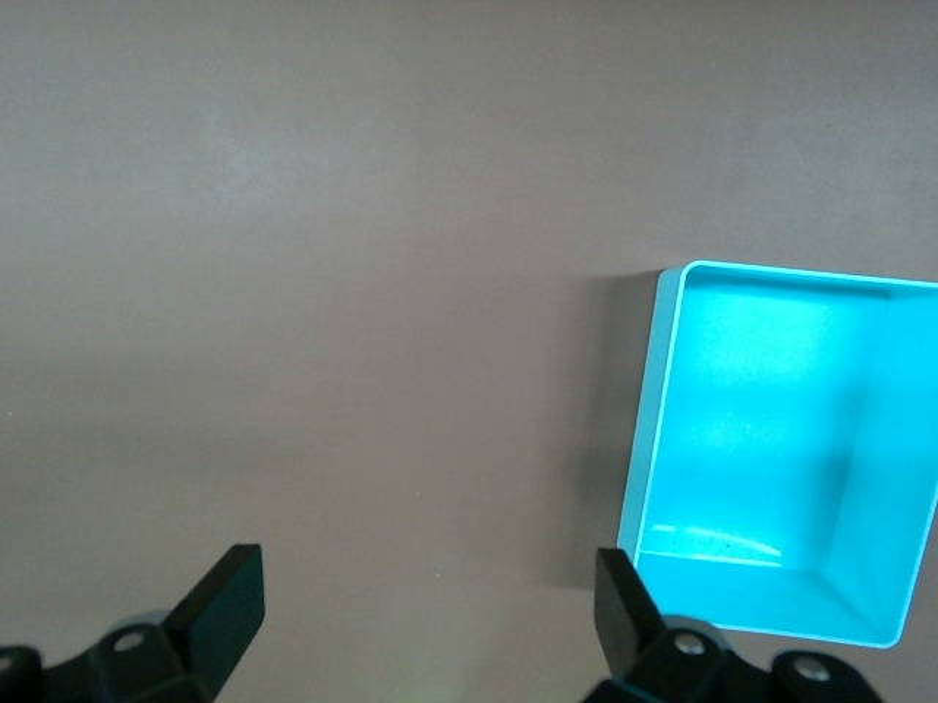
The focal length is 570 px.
The estimated depth of the bin at pixel (652, 423) from the camera is 49.5 centimetres.
To bring the tool in line with the bin at pixel (652, 423), nudge it right.
